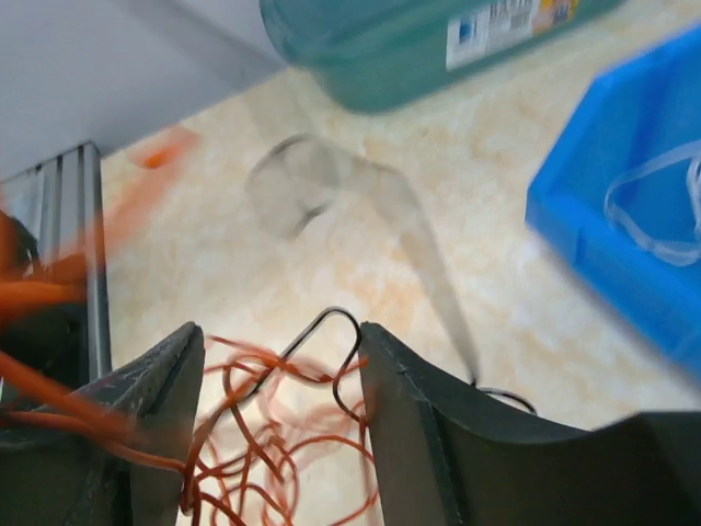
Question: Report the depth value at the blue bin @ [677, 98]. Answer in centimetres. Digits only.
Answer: 25.3

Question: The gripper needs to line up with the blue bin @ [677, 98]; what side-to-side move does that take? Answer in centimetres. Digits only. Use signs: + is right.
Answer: 21.0

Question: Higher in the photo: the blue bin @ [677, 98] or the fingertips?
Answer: the blue bin @ [677, 98]

